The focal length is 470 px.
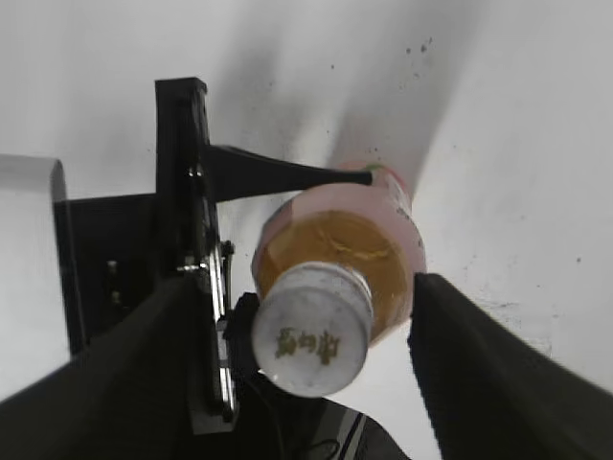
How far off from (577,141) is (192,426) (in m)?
0.277

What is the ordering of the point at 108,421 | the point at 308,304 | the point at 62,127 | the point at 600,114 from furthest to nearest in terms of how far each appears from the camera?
the point at 62,127
the point at 600,114
the point at 308,304
the point at 108,421

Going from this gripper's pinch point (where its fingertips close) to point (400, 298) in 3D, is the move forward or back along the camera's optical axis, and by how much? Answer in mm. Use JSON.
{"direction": "forward", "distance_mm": 33}

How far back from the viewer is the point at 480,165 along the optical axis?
31.2cm

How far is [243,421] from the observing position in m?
0.481

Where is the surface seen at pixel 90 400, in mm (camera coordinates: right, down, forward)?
(-32, 28, 70)

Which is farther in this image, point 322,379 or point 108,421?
point 322,379

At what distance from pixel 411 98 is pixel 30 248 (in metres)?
0.245

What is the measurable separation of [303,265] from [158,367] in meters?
0.049

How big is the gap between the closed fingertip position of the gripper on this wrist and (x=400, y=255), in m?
0.048

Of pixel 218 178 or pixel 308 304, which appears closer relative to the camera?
pixel 308 304

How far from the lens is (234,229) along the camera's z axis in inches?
13.70

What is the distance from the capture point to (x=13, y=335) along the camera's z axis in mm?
136

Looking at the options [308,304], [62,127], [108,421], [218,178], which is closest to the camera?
[108,421]

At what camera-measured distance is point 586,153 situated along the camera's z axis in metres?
0.300

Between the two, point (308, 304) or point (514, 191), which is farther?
point (514, 191)

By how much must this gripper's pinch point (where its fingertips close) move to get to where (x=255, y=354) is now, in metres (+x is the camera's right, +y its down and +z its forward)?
(-0.013, 0.011, 0.000)

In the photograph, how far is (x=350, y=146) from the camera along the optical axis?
32.3cm

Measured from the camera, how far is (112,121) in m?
0.348

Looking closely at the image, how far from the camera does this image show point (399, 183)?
1.017ft

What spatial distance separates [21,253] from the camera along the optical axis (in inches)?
5.29

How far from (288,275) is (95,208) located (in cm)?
10.4

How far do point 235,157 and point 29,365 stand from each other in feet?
0.344

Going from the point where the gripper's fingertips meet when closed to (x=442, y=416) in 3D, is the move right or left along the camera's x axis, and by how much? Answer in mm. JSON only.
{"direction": "right", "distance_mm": 29}

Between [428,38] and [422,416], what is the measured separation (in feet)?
0.878

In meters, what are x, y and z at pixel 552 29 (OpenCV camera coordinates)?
(0.149, -0.112, 0.290)

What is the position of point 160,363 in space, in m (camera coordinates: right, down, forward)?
(-0.030, 0.031, 0.095)
